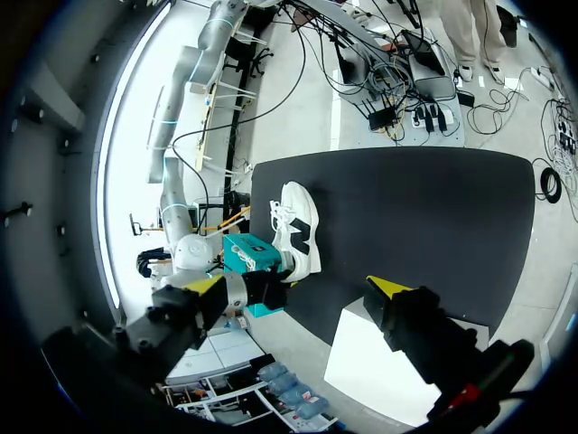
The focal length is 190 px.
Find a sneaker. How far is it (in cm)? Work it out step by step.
Pixel: (293, 214)
Opposite edges: (292, 182), (298, 279)
Apparent span = sqrt((298 - 292)^2 + (279 - 182)^2) = 97 px
True span: about 28.9 cm
Distance from the camera = focal length * true span / apparent span = 190 * 28.9 / 97 = 56.6 cm
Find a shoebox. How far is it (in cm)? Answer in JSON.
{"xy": [247, 253], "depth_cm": 76.4}
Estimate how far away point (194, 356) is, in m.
2.113
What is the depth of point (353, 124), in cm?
131.9
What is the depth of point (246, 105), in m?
3.137
